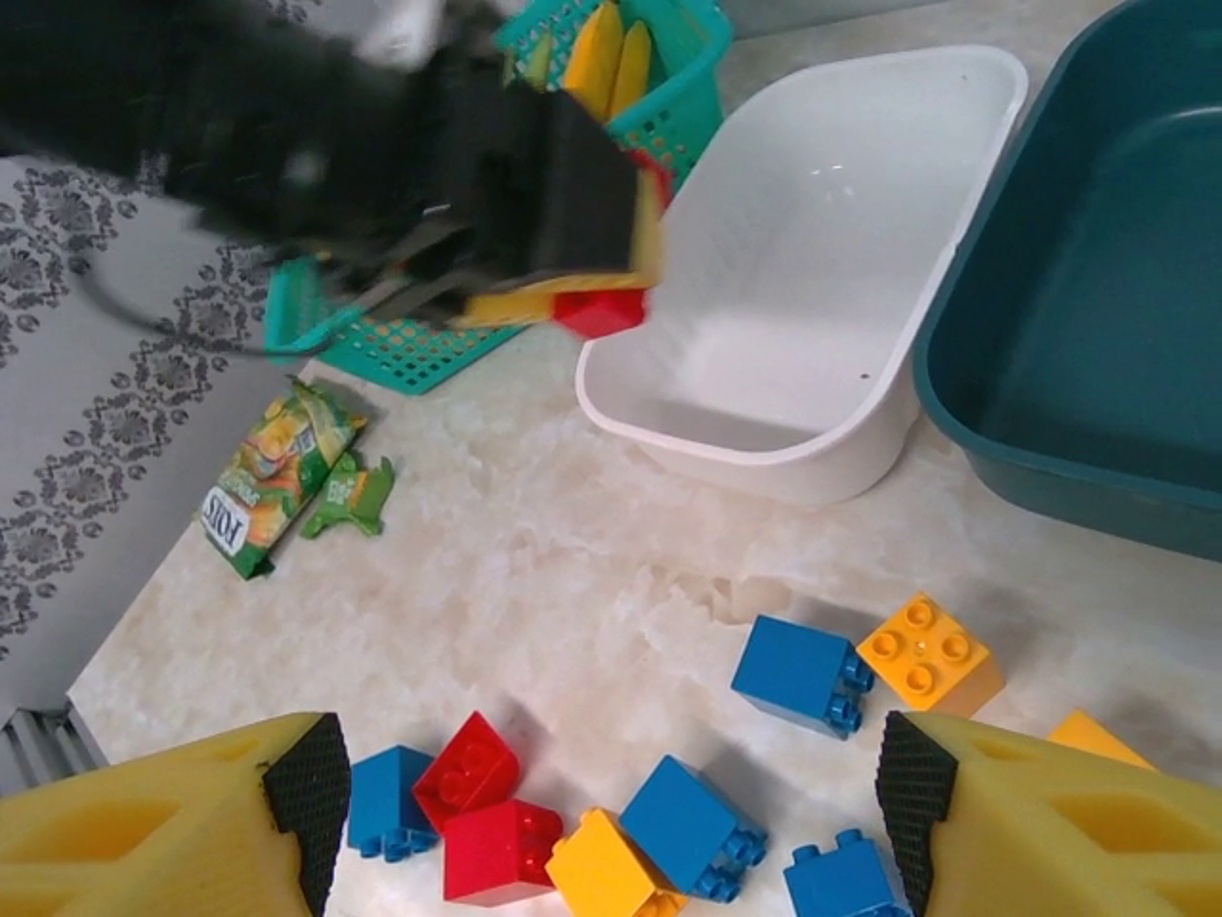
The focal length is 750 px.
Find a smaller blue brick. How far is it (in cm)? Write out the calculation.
Position in the image: (388, 826)
Endpoints: (386, 752), (394, 861)
Size in pixels = sqrt((394 - 386)^2 + (861 - 752)^2) = 109 px
Actual size: about 4.9 cm
Distance = focal length * actual size / size in pixels = 750 * 4.9 / 109 = 33.7 cm
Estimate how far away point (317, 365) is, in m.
0.678
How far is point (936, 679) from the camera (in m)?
0.248
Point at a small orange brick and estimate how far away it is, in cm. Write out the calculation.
Position in the image: (940, 669)
Endpoints: (889, 621), (980, 706)
Size in pixels = sqrt((980 - 889)^2 + (706 - 621)^2) = 125 px
Actual size: about 4.5 cm
Distance = focal length * actual size / size in pixels = 750 * 4.5 / 125 = 27.0 cm
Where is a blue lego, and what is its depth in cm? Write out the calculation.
Position in the image: (697, 839)
Endpoints: (640, 791), (742, 878)
Size in pixels = sqrt((742 - 640)^2 + (878 - 791)^2) = 134 px
Actual size: about 4.9 cm
Distance = focal length * actual size / size in pixels = 750 * 4.9 / 134 = 27.4 cm
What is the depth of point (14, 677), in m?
0.625
